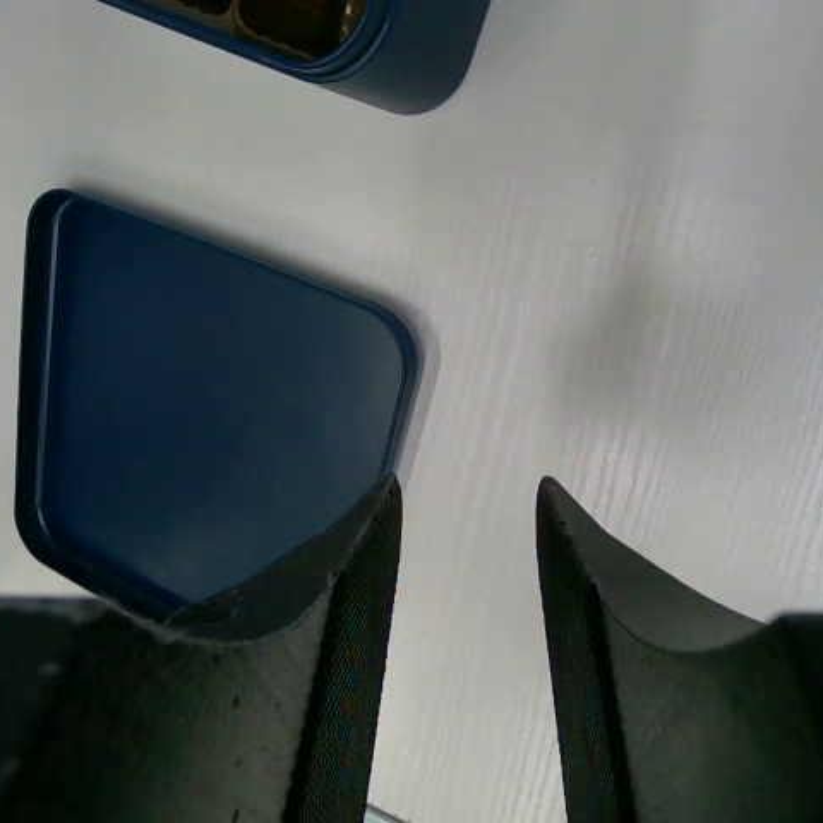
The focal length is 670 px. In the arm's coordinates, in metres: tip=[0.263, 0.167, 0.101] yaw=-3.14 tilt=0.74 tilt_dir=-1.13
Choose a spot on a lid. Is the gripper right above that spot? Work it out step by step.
Lid: at (215, 402)
Going straight down, the gripper lands at: (563, 414)
Offset right in the image ≈ -0.149 m
Offset up in the image ≈ -0.009 m
Image right, in the arm's axes = (cos(yaw), sin(yaw)) = (cos(-3.14), sin(-3.14)) = (-1.000, -0.002)
Image up, in the arm's axes = (-sin(yaw), cos(yaw)) = (0.002, -1.000)
Move = offset right × image right + offset up × image up = -0.149 × (-1.000, -0.002) + (-0.009) × (0.002, -1.000) = (0.149, 0.009) m
Goal = tip + move = (0.263, 0.167) + (0.149, 0.009) = (0.412, 0.176) m
Length of the move = √(0.149² + 0.009²) = 0.149 m
Lined up (within 0.02 m)? 0.149 ≥ 0.02, so no
